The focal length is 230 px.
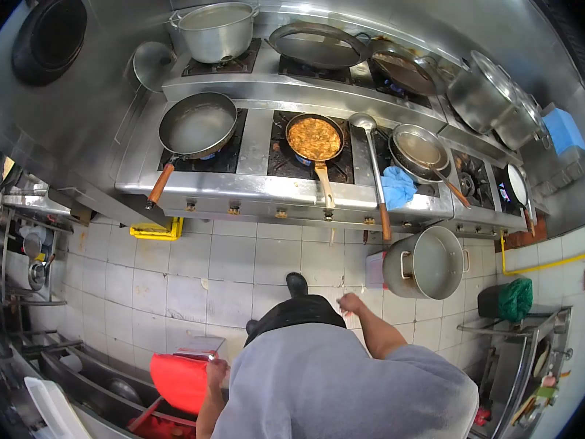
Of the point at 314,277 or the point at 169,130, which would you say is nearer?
the point at 169,130

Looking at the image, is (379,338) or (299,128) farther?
(299,128)

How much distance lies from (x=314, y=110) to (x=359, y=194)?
39.3 cm

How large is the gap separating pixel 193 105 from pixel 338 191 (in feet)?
2.05

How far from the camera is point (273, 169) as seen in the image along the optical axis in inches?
28.92

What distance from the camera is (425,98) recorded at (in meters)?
0.80

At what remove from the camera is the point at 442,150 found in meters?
0.71

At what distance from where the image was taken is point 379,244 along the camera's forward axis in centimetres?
149.7

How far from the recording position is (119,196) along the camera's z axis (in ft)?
2.24

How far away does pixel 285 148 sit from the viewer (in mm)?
768

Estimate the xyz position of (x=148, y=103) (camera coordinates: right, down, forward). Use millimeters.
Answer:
(-626, -507, 733)

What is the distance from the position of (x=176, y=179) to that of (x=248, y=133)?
52.6 cm

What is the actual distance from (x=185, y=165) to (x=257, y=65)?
0.51 metres

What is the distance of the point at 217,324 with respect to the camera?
1221 mm

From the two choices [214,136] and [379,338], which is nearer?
[379,338]

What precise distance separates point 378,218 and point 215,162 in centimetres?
65.4

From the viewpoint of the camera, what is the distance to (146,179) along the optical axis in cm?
68.0

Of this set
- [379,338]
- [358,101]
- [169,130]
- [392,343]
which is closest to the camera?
[392,343]

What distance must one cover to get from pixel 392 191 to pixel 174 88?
966 mm

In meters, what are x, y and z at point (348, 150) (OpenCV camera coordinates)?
(0.207, -0.253, 0.783)

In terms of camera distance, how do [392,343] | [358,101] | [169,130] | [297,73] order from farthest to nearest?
1. [358,101]
2. [297,73]
3. [169,130]
4. [392,343]

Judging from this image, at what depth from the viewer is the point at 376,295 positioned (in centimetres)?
138.3

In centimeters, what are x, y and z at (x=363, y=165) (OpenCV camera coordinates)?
(25.9, -19.5, 77.5)
